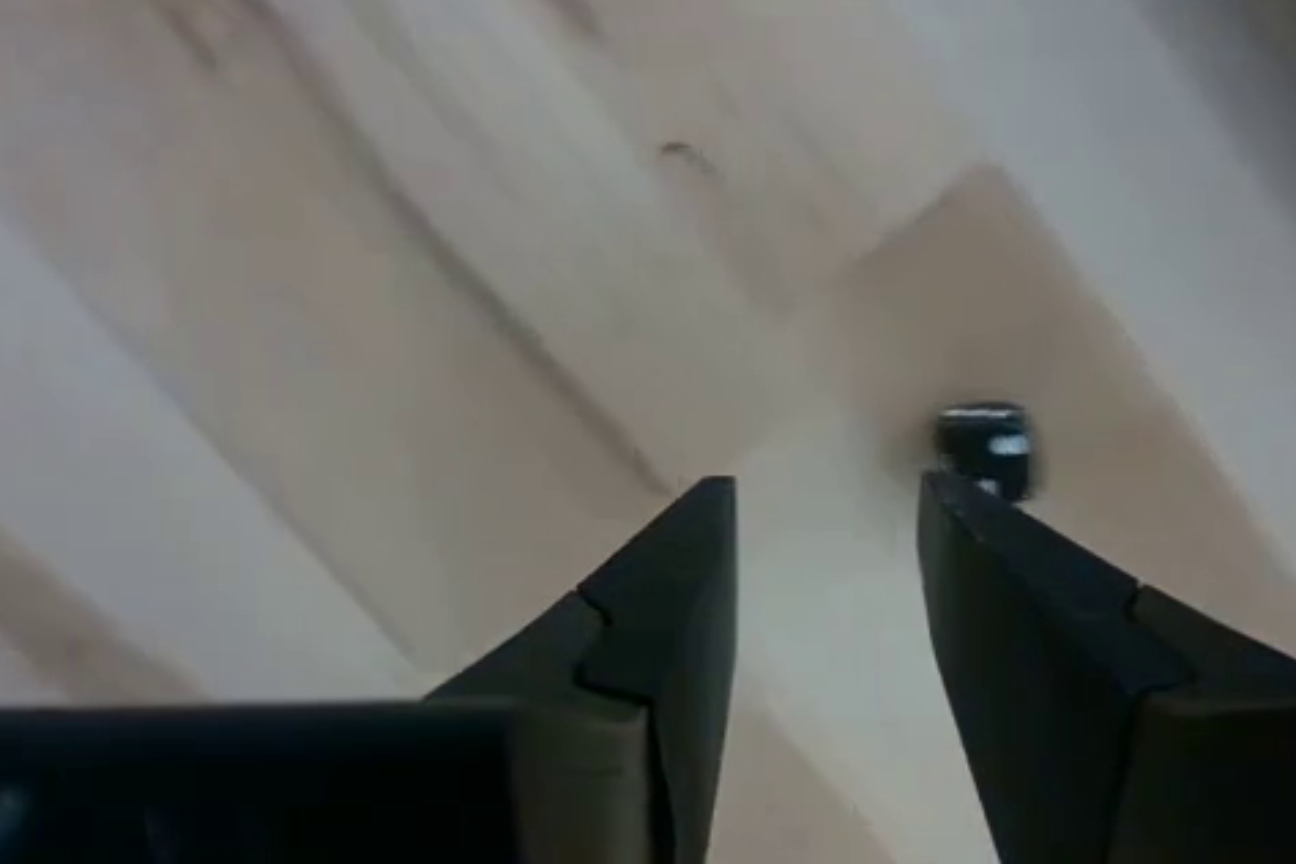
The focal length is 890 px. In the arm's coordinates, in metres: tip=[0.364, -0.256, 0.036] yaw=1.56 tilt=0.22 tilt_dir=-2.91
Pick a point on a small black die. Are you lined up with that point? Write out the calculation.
Small black die: pixel (980, 430)
Going straight down, the gripper lands at: (837, 444)
Offset right in the image ≈ 0.023 m
Offset up in the image ≈ 0.004 m
Image right, in the arm's axes = (cos(yaw), sin(yaw)) = (cos(1.56), sin(1.56)) = (0.011, 1.000)
Image up, in the arm's axes = (-sin(yaw), cos(yaw)) = (-1.000, 0.011)
Move = offset right × image right + offset up × image up = 0.023 × (0.011, 1.000) + 0.004 × (-1.000, 0.011) = (-0.004, 0.023) m
New position = tip + move = (0.364, -0.256) + (-0.004, 0.023) = (0.360, -0.233) m
Distance to move = √((-0.004)² + 0.023²) = 0.023 m
Lined up (within 0.02 m)? 0.023 ≥ 0.02, so no
